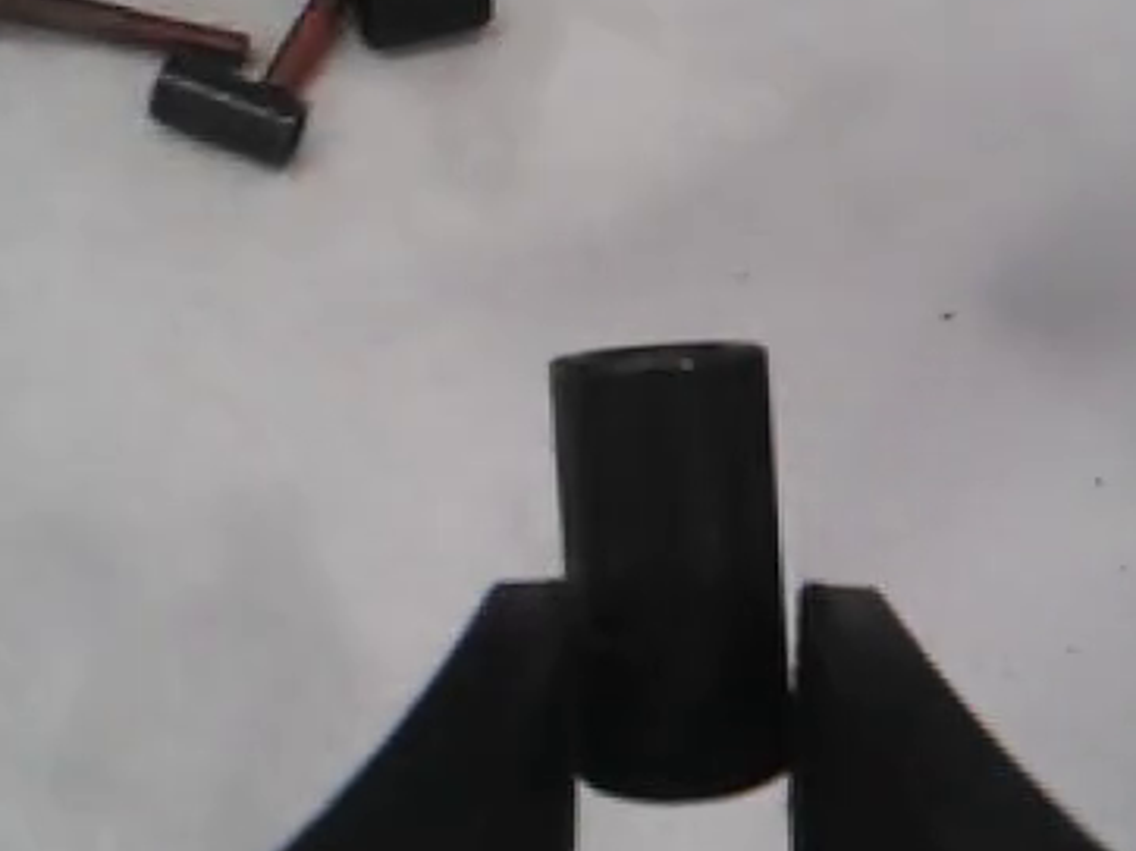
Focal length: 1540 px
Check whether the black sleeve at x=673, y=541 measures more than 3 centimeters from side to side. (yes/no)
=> no
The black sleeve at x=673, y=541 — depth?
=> about 11.6 centimeters
